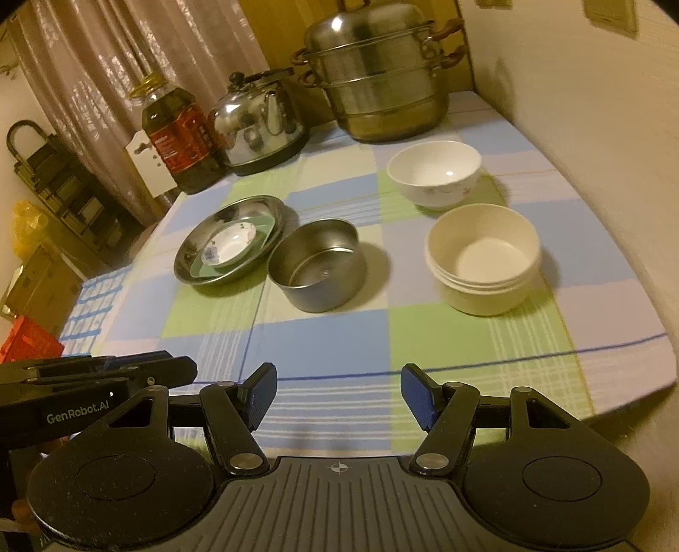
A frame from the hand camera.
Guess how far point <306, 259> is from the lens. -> 42.9 centimetres
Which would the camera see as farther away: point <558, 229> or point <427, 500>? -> point <558, 229>
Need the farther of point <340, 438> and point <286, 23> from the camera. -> point <286, 23>
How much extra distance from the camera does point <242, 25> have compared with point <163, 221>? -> 42.3 centimetres
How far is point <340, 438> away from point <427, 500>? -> 23.6 centimetres
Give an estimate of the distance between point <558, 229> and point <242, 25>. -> 173.2 centimetres
